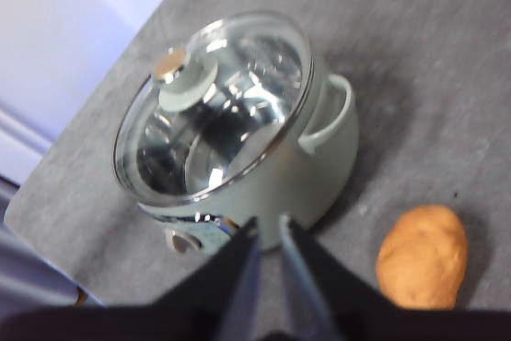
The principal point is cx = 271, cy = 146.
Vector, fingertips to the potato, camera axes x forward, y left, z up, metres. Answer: (0.178, -0.113, -0.055)
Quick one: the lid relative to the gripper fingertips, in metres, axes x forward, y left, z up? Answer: (0.366, 0.059, 0.086)
